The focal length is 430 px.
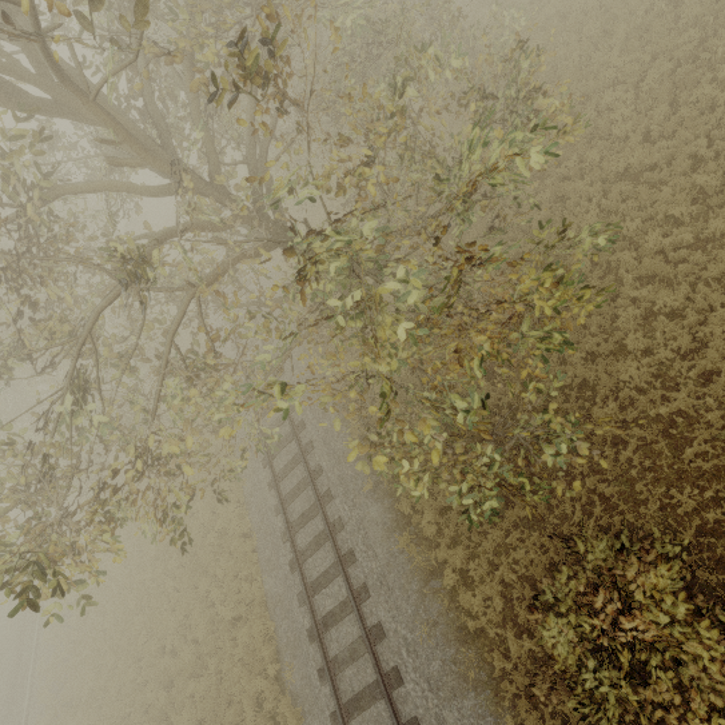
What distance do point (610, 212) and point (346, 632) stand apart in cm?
1393

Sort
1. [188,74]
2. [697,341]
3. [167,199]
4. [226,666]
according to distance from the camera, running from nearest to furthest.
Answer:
[188,74], [697,341], [226,666], [167,199]

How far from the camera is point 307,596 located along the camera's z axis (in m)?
12.9

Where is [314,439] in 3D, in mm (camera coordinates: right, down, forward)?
(-1688, 2760, 15439)

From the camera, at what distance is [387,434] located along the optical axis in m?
9.72

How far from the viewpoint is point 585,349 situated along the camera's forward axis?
1099 centimetres

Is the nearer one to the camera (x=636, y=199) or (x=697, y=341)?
(x=697, y=341)

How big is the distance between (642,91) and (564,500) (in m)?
12.3

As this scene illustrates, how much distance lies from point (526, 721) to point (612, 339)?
28.7ft

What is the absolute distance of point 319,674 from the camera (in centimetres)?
1186

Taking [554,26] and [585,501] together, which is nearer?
[585,501]

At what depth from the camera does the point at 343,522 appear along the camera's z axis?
13.3 metres

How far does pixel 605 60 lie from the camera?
45.0 feet

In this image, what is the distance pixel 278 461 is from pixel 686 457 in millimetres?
12602

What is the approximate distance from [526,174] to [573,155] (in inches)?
286

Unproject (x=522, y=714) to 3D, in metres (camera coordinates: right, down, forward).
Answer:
(3.37, 7.36, 8.93)

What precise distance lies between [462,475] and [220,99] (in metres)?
7.36

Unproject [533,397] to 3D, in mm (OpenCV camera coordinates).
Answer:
(3521, 706, 8642)

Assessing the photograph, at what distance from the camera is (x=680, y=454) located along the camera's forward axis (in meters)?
8.97

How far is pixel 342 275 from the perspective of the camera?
643 centimetres

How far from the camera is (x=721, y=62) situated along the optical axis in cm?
1128

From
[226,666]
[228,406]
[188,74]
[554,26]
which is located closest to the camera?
[228,406]
